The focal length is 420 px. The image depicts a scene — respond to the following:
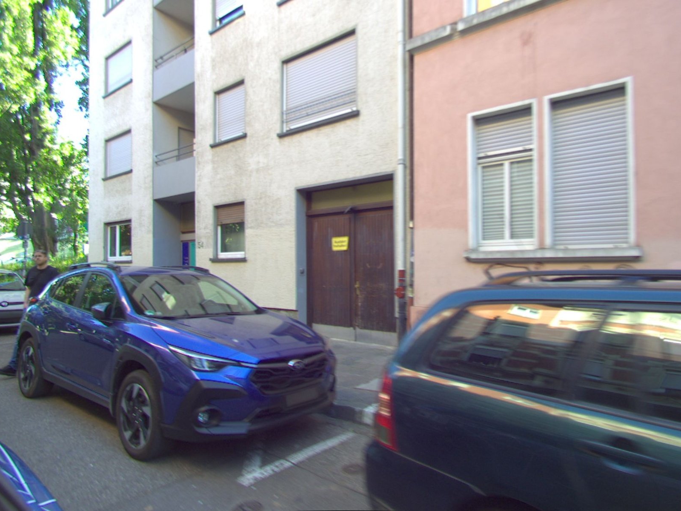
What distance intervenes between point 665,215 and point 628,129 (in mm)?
1103

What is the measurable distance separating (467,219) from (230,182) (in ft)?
19.9

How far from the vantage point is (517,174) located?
5896 mm

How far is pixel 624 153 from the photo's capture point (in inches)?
197

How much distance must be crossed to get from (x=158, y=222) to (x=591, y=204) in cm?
1122

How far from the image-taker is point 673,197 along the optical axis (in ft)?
15.0

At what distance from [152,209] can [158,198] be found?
355mm

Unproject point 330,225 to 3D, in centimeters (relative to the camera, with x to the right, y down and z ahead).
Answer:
(-20, -59, 843)

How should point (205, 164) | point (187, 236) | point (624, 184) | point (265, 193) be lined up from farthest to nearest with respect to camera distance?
point (187, 236), point (205, 164), point (265, 193), point (624, 184)

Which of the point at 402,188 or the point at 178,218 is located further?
the point at 178,218

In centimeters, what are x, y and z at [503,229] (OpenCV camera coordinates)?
(233, -36, 603)

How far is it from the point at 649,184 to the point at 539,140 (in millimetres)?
1341

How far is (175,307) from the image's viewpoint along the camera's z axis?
5.45 metres

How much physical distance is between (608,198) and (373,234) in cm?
379

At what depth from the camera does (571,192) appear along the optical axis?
5338 millimetres

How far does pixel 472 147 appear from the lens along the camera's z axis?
19.9ft

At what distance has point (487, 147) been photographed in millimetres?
6055

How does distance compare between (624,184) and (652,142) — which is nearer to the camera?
(652,142)

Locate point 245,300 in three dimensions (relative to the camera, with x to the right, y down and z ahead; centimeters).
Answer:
(-109, 50, 490)

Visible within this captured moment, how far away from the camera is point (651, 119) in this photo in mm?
4689

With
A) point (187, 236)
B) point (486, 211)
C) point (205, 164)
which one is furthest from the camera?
point (187, 236)

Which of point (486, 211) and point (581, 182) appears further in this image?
point (486, 211)

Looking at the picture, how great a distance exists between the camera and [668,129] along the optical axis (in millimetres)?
4580
